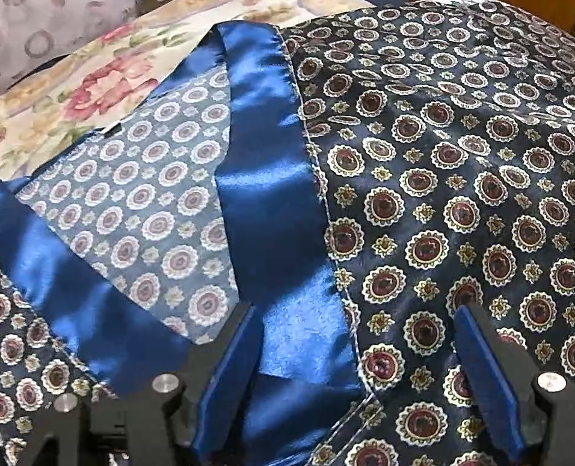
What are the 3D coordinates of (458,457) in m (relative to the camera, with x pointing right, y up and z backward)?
(0.050, -0.073, -0.092)

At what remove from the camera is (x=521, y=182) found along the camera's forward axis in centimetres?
13.5

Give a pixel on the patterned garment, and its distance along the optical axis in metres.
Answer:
[512, 186], 0.133 metres

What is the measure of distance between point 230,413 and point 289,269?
0.06 metres

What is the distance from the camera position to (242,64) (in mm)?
206

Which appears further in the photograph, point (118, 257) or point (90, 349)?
point (118, 257)

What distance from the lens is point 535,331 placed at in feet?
0.35

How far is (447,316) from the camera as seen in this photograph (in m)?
0.12

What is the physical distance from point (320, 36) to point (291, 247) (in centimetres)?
15.0

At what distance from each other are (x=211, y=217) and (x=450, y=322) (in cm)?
10.6

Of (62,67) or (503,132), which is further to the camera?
(62,67)

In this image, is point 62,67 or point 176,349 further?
point 62,67

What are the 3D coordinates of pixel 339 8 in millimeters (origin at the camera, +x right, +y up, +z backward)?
(113, 584, -828)

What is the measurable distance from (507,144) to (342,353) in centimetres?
12.2

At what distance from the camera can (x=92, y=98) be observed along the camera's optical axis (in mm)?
770

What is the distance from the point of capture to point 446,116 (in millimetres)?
158

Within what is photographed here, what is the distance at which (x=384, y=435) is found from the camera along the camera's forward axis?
0.334ft

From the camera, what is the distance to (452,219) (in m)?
0.13
